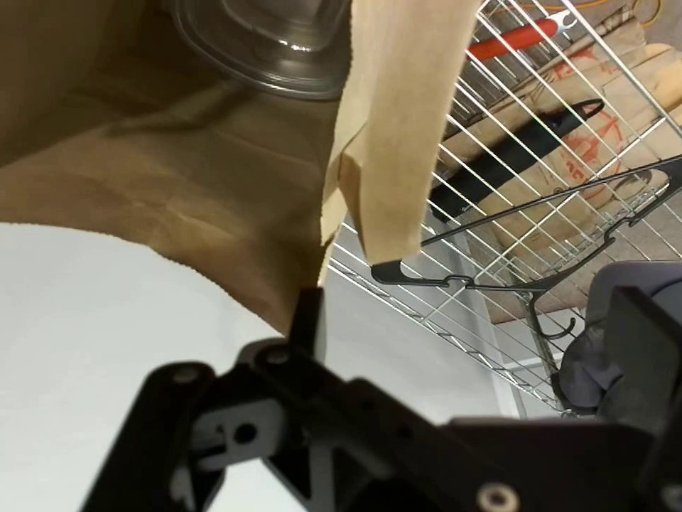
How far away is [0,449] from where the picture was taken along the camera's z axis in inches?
17.14

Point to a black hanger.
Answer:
(528, 289)

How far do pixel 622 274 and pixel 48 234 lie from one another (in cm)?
70.8

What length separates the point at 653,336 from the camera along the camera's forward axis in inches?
5.13

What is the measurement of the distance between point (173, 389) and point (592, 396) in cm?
74.8

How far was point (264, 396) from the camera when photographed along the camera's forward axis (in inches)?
4.34

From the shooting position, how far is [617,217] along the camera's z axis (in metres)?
0.69

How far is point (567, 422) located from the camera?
95 mm

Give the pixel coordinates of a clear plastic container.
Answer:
(268,54)

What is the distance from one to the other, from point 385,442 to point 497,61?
83.2 centimetres

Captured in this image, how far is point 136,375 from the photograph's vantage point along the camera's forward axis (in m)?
0.55

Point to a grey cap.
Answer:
(653,291)

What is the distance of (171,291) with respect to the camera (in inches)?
25.72

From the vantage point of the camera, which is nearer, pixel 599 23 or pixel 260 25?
pixel 260 25

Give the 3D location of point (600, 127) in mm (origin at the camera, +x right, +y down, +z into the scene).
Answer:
(444, -219, 866)

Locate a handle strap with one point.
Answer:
(411, 136)

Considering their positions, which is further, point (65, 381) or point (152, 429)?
point (65, 381)

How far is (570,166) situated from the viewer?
0.90 m

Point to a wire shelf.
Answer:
(453, 313)

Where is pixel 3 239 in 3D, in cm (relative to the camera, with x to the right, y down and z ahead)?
(-35.3, -1.7, 57.1)

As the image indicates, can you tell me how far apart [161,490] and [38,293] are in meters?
0.55

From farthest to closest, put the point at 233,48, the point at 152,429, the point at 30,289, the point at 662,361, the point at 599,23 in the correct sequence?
the point at 599,23 > the point at 30,289 > the point at 233,48 > the point at 662,361 > the point at 152,429
